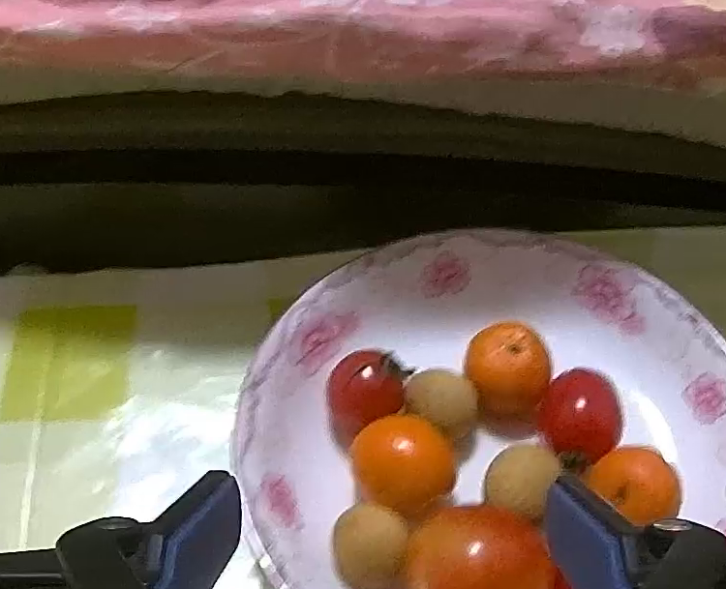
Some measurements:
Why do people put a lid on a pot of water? To make it boil faster
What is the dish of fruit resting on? A checked tablecloth
The surface at (x=501, y=13) or the surface at (x=215, y=92): which one is farther away from the camera? The farther one is the surface at (x=215, y=92).
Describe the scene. A white dish with a pink floral pattern holds red tomatoes, small orange citrus fruits and round tan fruits. It sits on a shiny checked cloth, with a pink patterned covering at the top of the view. Two dark gripper fingers reach in from the bottom.
Find the distance between the large tomato at (x=478, y=574) and the camera. Use centimetres. It's about 18.9 cm away.
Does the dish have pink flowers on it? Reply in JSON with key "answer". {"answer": "yes"}
